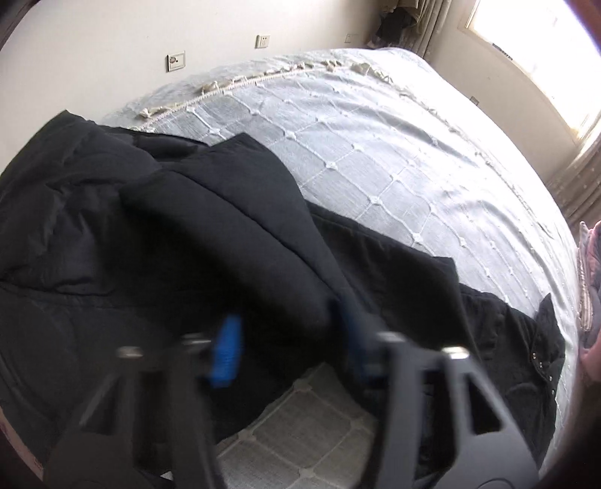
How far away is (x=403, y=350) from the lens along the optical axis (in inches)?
2.79

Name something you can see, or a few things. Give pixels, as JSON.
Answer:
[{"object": "pale blue quilted bedspread", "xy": [394, 158]}]

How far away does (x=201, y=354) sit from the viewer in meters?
0.071

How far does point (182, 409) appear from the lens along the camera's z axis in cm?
4.5

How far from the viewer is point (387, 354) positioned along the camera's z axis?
0.230ft
